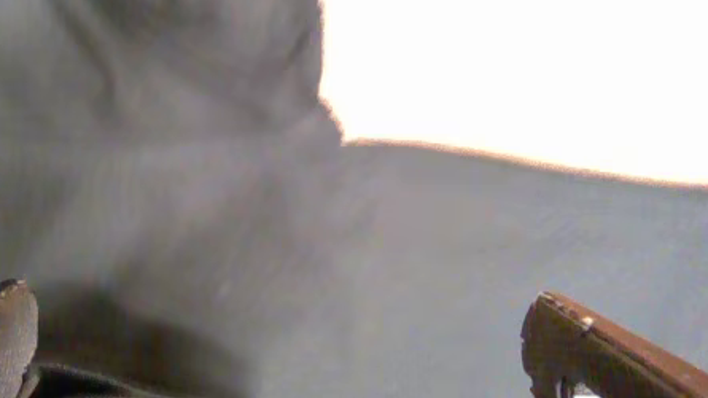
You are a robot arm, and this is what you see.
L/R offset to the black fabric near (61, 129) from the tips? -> left 8.3 cm
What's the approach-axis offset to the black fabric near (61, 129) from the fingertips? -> 10.4 cm
